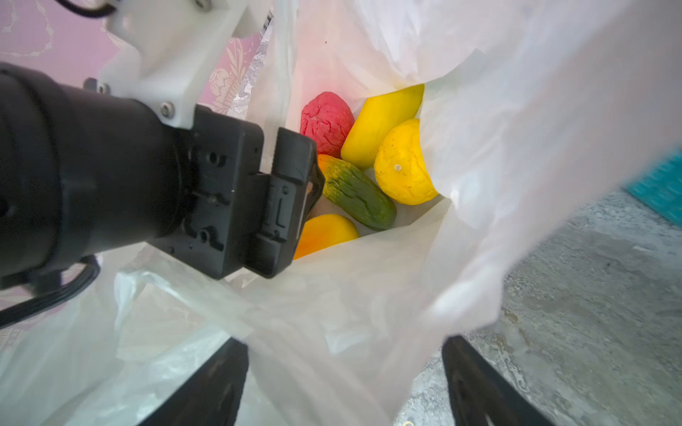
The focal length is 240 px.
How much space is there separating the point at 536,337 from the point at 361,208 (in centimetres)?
15.8

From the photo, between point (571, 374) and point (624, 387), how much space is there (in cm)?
2.4

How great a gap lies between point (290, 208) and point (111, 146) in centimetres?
6.5

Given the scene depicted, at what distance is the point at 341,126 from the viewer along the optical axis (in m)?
0.269

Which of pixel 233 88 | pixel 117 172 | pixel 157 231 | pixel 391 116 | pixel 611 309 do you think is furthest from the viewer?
pixel 233 88

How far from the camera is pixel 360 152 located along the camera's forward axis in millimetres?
257

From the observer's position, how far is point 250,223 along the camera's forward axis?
0.114 metres

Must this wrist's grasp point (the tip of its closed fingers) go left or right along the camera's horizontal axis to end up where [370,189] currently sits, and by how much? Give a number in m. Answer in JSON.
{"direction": "right", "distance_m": 0.027}

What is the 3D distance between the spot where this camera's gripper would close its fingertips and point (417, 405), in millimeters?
145

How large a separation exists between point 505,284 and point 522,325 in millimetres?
28

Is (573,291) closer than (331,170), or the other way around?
(573,291)

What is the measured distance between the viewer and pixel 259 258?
121 millimetres

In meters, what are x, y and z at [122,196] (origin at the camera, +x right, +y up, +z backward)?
(-0.075, 0.004, -0.082)

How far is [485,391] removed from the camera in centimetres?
6.5

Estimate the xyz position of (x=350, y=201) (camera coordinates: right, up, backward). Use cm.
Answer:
(0.7, 0.5, -23.1)

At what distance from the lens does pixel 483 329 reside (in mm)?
185

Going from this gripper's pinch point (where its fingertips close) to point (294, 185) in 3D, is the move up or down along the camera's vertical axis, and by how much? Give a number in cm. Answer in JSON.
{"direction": "up", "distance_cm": 6.0}

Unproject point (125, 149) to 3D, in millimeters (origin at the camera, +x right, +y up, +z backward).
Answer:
(-75, 19, -82)

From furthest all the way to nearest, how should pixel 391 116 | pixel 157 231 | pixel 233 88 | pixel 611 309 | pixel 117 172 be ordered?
1. pixel 233 88
2. pixel 391 116
3. pixel 611 309
4. pixel 157 231
5. pixel 117 172

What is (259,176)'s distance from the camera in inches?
4.26

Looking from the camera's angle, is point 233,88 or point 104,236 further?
point 233,88

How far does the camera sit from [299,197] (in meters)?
0.116

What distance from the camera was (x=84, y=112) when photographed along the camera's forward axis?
0.076 meters

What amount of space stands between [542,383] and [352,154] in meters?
0.231

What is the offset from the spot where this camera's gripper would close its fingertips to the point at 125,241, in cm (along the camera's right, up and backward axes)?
(-8.2, 3.8, 0.4)

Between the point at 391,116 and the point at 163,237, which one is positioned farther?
the point at 391,116

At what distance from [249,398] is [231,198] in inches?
3.08
